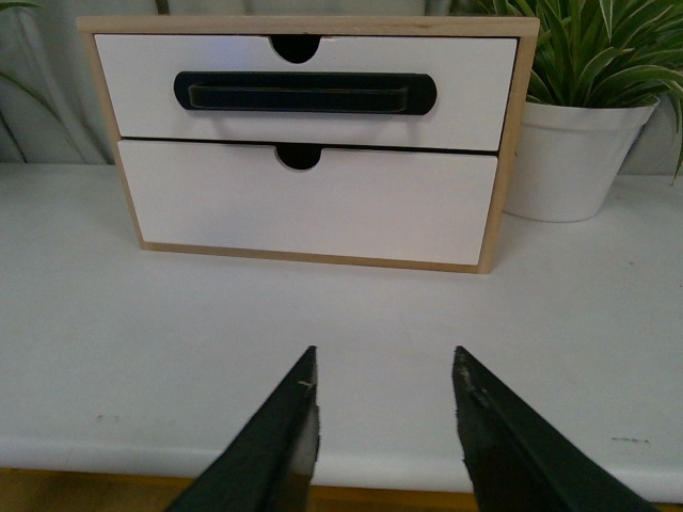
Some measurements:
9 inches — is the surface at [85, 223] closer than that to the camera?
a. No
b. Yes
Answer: a
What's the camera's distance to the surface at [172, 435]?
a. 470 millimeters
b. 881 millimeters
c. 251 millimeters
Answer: c
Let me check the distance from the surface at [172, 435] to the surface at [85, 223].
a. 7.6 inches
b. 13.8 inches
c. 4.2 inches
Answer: b
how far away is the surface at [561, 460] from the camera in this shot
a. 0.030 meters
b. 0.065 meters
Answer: b
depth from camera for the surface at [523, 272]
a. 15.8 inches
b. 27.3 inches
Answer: a
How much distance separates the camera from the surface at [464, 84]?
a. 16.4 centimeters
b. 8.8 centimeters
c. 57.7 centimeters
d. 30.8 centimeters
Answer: d
